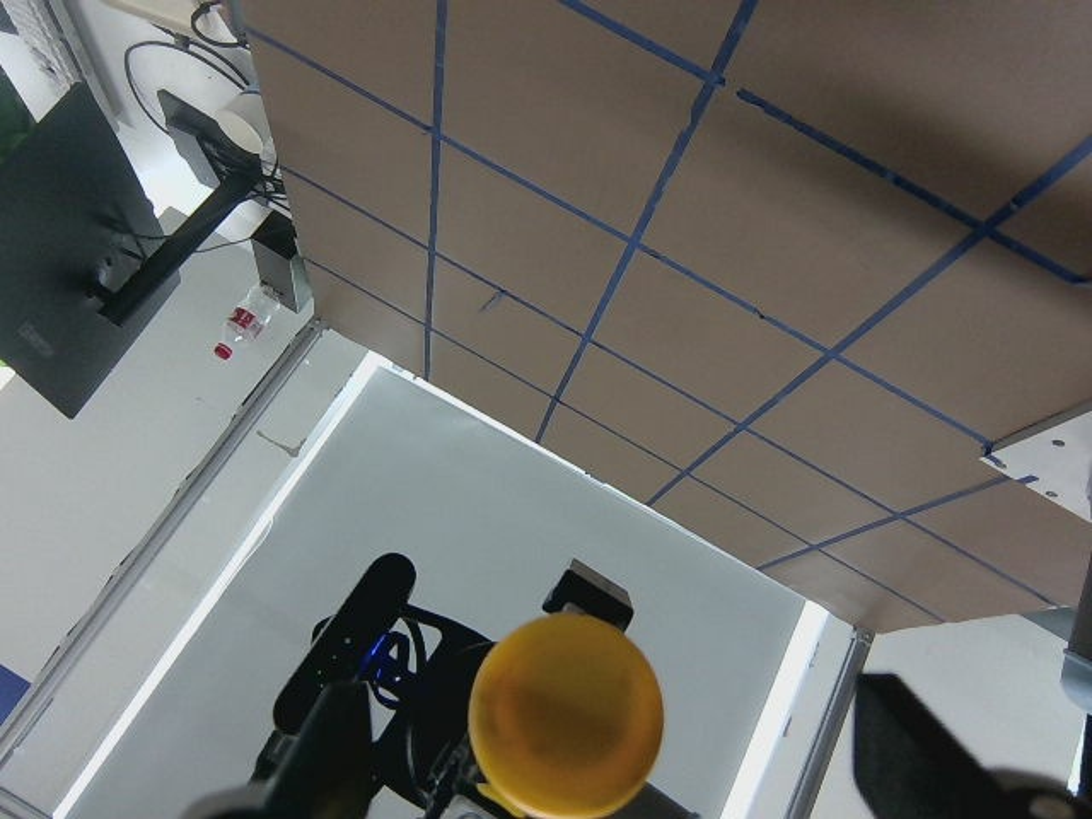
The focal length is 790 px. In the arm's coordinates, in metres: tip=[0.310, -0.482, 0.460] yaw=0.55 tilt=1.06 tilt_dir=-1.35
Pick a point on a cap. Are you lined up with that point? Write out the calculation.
Cap: pixel (563, 710)
Going straight down, the gripper lands: above the image
Gap right in the image ≈ -0.008 m
Gap up in the image ≈ -0.022 m
Image right, in the arm's axes = (cos(yaw), sin(yaw)) = (cos(0.55), sin(0.55)) = (0.853, 0.523)
Image up, in the arm's axes = (-sin(yaw), cos(yaw)) = (-0.523, 0.853)
Move = gap right · image right + gap up · image up = -0.008 · (0.853, 0.523) + (-0.022) · (-0.523, 0.853) = (0.005, -0.023) m
Goal = tip + move = (0.310, -0.482) + (0.005, -0.023) = (0.315, -0.505) m
Distance to move = √(0.005² + (-0.023)²) = 0.024 m
Lined up (within 0.02 m)? 0.024 ≥ 0.02, so no
